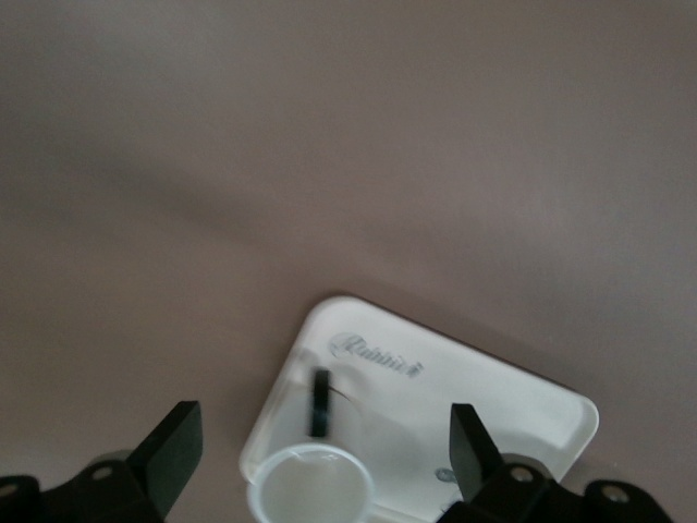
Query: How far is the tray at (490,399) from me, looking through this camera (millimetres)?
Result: 406 millimetres
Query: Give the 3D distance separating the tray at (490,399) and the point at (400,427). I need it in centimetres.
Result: 9.2 centimetres
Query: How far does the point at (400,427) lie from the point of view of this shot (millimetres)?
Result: 411 millimetres
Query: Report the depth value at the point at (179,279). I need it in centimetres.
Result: 35.8 centimetres
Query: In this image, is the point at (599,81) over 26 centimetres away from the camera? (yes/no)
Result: yes
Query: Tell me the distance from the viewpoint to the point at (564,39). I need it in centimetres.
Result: 31.9 centimetres
